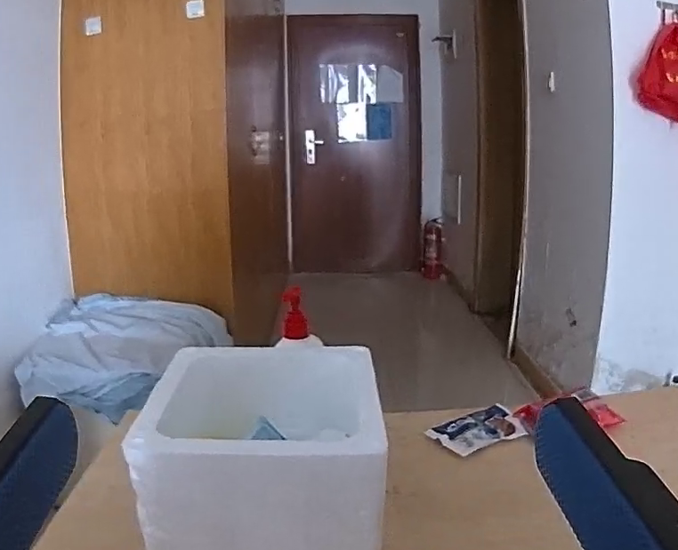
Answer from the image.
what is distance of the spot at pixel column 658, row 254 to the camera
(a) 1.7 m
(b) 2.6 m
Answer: (a) 1.7 m
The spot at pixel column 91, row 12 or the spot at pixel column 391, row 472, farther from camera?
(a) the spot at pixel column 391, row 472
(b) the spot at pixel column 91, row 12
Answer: (b) the spot at pixel column 91, row 12
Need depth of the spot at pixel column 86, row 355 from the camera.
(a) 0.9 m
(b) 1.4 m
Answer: (b) 1.4 m
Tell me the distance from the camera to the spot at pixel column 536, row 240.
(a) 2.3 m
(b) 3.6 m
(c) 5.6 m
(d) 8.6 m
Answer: (a) 2.3 m
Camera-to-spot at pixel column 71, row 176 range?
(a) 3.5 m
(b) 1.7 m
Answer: (b) 1.7 m
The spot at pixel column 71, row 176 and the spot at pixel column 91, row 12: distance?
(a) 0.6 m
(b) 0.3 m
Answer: (a) 0.6 m
